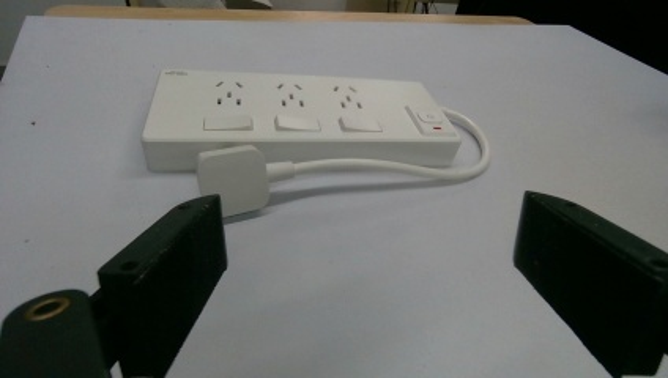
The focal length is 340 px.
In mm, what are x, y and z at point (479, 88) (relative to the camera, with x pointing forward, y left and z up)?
(376, -160, 111)

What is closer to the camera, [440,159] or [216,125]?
[216,125]

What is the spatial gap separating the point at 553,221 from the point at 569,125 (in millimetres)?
333

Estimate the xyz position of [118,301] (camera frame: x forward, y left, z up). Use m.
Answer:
(0.062, 0.039, -0.021)

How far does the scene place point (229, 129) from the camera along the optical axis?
0.696ft

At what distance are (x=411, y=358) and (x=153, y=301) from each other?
127 mm

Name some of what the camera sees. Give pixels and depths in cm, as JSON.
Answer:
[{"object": "strip", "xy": [300, 118], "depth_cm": 23.1}]

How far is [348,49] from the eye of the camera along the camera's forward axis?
1.281ft

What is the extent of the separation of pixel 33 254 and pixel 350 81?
234mm

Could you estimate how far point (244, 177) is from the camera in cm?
18.6

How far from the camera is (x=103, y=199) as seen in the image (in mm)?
191

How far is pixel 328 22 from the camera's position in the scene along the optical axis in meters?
0.442

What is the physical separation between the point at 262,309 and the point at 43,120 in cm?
20.3

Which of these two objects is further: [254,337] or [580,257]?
[254,337]

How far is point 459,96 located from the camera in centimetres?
35.3

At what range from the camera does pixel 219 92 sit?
0.794 ft

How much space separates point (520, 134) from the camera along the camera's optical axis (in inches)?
12.55

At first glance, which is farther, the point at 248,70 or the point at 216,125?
the point at 248,70
